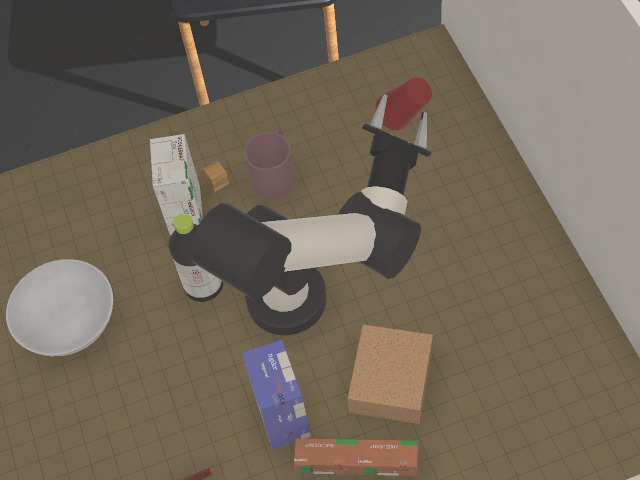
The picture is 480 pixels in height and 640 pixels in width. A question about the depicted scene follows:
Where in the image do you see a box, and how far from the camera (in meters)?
(277, 394), 1.695 meters

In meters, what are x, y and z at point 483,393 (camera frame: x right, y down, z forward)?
(0.265, 0.249, 1.849)

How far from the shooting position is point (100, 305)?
196.9 centimetres

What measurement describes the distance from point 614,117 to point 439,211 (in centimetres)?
47.3

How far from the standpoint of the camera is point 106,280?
6.365 ft

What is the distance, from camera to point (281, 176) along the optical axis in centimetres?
202.6

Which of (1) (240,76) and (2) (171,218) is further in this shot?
(1) (240,76)

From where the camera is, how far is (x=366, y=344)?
184.5cm

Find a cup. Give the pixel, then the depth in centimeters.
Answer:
(405, 103), 194.6 centimeters

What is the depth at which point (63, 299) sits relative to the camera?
1992 mm

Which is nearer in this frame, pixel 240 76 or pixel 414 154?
pixel 414 154

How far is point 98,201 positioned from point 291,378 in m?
0.605

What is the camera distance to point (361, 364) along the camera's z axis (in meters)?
1.827

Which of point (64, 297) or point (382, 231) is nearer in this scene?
point (382, 231)

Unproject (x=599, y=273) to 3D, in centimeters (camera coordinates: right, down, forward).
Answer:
(46.6, 5.6, 190.5)

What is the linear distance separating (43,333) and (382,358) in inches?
23.20

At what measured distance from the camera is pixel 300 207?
206.2 centimetres

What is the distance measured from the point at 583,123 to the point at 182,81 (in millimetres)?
1882

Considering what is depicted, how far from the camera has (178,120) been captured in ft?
7.172
